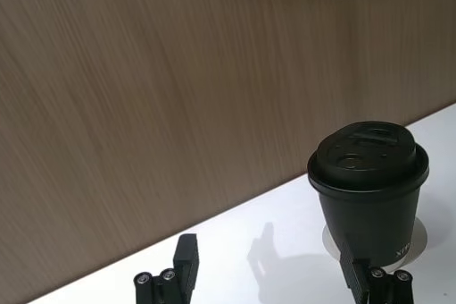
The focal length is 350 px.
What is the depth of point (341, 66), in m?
0.428
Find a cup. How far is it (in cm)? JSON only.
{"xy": [368, 170], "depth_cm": 24.5}
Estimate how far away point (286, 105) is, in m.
0.414
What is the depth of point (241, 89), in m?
0.380
